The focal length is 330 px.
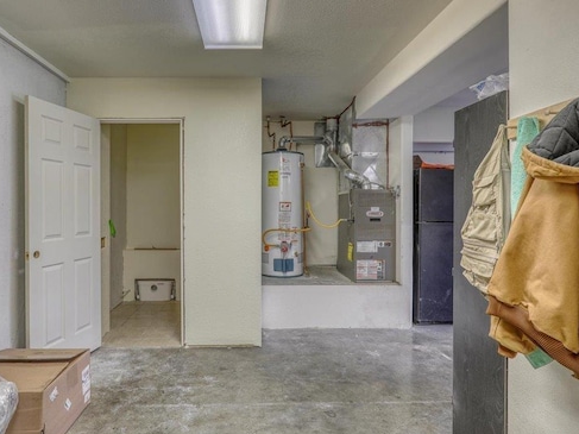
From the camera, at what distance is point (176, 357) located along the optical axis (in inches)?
110

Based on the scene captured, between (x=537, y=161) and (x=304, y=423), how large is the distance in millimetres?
1867

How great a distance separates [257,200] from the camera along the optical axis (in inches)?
119

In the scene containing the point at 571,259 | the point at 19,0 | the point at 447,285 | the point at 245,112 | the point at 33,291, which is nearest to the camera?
the point at 571,259

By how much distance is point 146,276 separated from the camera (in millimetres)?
4336

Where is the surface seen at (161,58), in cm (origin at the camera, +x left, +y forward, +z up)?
(104, 247, 127)

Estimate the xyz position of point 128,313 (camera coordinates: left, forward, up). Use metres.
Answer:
(1.97, 3.82, -1.17)

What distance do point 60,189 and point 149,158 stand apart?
2.09m

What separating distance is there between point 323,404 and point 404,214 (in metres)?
2.24

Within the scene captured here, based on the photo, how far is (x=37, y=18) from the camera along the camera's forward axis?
185 centimetres

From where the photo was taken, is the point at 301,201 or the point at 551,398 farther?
the point at 301,201

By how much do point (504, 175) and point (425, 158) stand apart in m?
3.94

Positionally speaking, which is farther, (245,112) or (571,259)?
(245,112)

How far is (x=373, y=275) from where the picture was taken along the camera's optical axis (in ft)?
12.4

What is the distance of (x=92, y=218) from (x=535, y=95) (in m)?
3.11

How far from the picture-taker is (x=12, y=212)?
216 centimetres

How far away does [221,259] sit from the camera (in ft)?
9.87

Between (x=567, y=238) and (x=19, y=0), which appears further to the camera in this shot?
(x=19, y=0)

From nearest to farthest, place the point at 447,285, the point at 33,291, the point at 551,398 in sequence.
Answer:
the point at 551,398
the point at 33,291
the point at 447,285

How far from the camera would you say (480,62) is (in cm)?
229

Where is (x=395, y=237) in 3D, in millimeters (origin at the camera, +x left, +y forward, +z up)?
(-1163, 3826, -220)

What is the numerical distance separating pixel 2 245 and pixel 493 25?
3293mm

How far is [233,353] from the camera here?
9.59 ft
